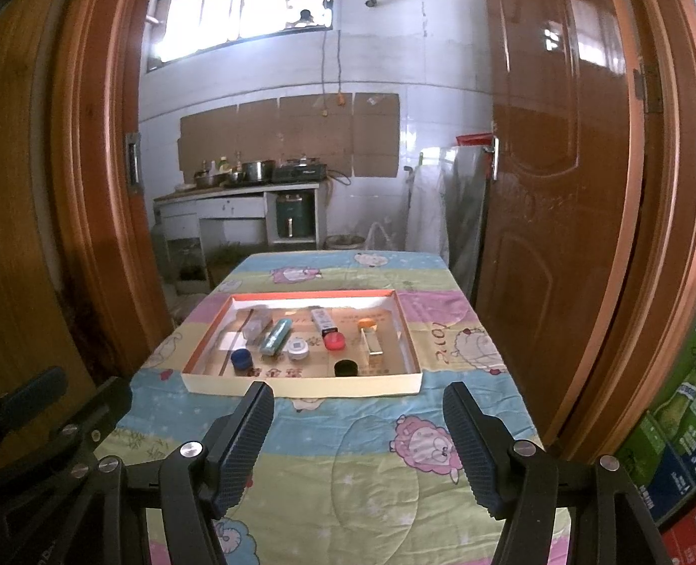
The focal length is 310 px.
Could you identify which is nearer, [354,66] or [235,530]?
[235,530]

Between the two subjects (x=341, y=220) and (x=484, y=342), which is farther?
(x=341, y=220)

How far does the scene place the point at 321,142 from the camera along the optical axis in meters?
2.151

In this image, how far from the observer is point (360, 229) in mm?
2356

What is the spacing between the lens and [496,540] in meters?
0.168

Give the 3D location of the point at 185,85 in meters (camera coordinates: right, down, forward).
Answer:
(-1.391, -1.705, 1.981)

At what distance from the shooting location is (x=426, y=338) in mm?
461

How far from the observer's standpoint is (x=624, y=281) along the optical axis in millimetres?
417

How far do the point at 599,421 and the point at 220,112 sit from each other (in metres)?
2.812

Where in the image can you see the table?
(382,463)

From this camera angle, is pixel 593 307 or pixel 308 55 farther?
pixel 308 55

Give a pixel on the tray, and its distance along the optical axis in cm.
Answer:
(306,386), 33.9 cm

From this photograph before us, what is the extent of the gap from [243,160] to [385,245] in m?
1.420

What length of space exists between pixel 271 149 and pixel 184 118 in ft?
2.902

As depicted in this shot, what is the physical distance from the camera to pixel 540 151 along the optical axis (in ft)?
2.243

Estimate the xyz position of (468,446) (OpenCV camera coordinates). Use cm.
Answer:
(3.8, 5.1, 8.2)

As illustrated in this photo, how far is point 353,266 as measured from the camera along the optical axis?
0.747 meters

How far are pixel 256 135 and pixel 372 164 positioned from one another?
92.8cm

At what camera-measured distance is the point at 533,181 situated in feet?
2.471
